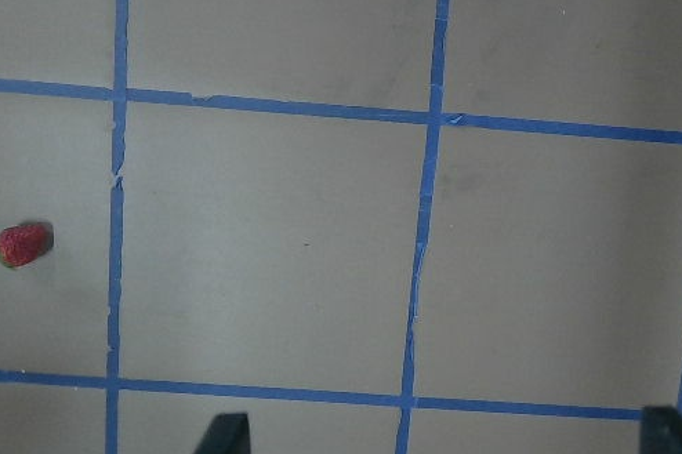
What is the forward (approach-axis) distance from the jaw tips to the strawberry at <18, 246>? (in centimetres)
About 31.8 cm along the axis.

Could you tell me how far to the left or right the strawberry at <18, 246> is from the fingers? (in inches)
11.7 in to the left or so.

